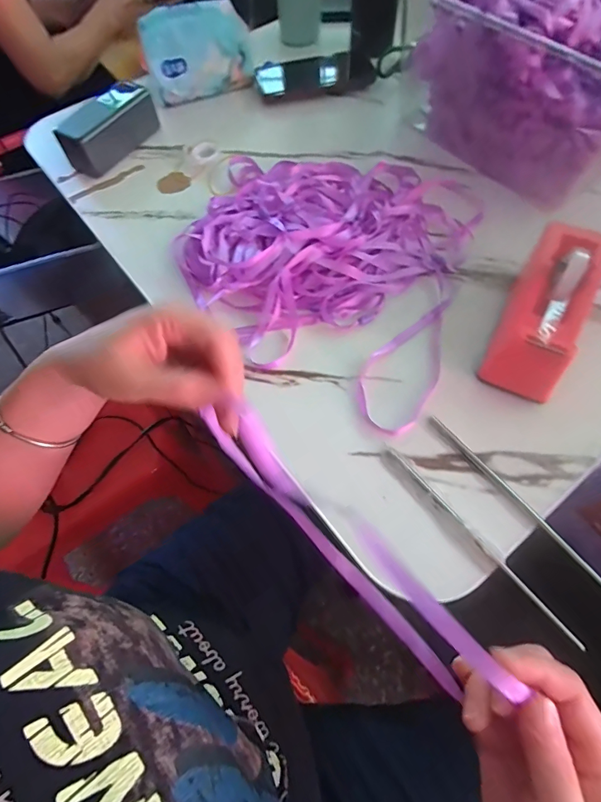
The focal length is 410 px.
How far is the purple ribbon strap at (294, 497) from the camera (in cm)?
24.3
